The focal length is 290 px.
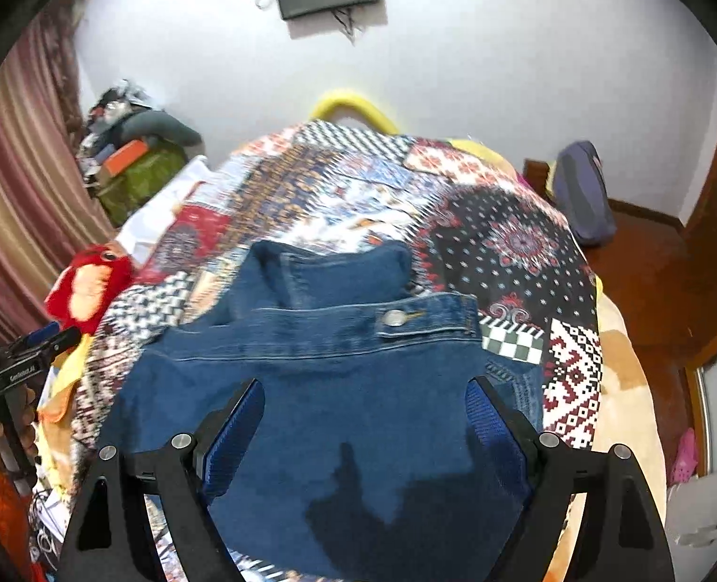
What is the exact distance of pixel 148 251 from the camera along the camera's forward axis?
625 mm

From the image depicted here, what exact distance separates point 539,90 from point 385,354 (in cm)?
135.1

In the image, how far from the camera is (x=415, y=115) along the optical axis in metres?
1.12

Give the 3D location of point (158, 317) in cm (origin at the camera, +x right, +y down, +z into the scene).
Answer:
(-31.5, 3.9, 37.8)

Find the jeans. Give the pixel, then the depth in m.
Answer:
[342, 359], 0.237 m

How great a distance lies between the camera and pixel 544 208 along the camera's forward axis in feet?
1.35

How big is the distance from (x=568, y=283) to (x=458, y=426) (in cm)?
22.8

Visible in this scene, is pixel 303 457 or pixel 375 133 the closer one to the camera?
pixel 303 457

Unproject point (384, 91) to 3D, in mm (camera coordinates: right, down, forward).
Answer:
(111, -883, 1062)

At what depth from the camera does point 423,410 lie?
0.679 feet

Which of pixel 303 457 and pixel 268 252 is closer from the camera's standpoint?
pixel 303 457

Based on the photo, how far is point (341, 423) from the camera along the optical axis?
212 millimetres

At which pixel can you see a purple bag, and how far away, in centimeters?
[581, 194], 93.5 centimeters

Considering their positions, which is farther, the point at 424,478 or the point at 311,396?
the point at 311,396

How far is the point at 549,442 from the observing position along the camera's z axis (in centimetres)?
6.3

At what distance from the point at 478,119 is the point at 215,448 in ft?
4.64

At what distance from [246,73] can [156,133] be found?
0.58 m

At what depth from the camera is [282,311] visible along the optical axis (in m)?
0.25

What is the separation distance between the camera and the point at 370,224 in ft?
1.16
